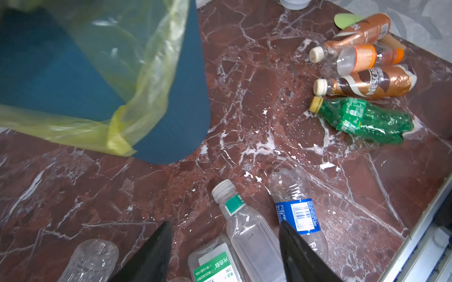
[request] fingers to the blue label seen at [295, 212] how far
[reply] 6.9 inches
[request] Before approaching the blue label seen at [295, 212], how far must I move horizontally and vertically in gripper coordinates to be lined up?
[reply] 4.0 inches right, 4.0 inches down
